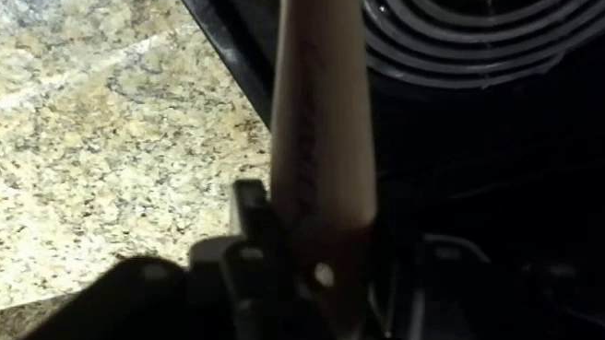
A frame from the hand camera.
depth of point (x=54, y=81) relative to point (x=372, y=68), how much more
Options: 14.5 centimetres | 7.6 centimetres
7.6 centimetres
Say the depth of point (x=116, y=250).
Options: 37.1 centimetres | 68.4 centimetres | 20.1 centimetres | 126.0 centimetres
68.4 centimetres
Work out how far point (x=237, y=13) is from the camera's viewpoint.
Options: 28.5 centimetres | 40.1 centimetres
40.1 centimetres
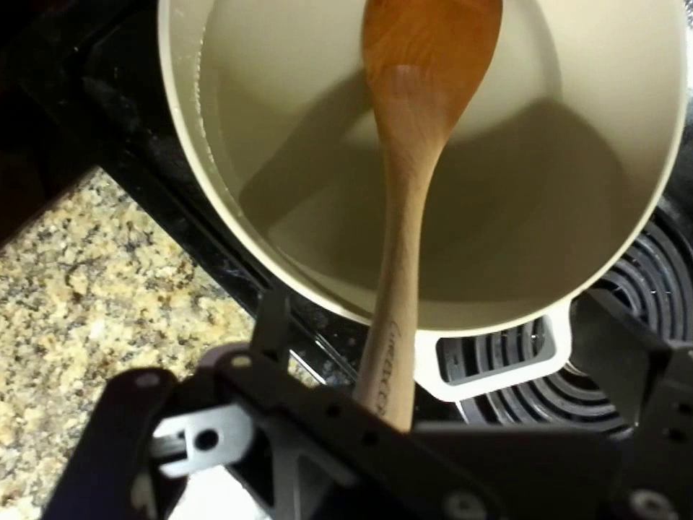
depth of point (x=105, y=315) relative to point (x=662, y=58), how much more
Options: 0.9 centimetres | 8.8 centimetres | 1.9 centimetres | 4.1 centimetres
8.8 centimetres
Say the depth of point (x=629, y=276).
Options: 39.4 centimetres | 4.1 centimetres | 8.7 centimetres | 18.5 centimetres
39.4 centimetres
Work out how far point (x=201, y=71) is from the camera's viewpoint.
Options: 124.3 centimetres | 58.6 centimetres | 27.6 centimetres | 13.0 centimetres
27.6 centimetres
